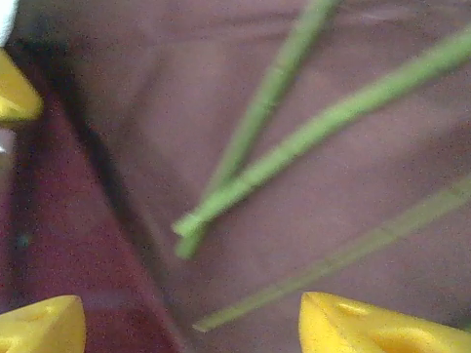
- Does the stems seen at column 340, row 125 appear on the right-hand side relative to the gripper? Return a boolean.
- true
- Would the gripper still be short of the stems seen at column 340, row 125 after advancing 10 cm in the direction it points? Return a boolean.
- false
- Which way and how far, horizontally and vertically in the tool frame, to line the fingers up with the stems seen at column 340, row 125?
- 5.8 cm to the right, 2.5 cm up
